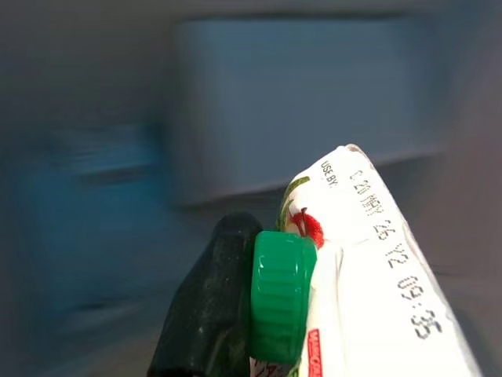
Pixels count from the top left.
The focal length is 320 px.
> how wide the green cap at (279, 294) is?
1.2 cm.
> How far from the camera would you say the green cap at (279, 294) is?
6.4 cm.
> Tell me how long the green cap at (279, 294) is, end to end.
2.7 cm.
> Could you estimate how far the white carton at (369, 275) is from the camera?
6.4 cm.
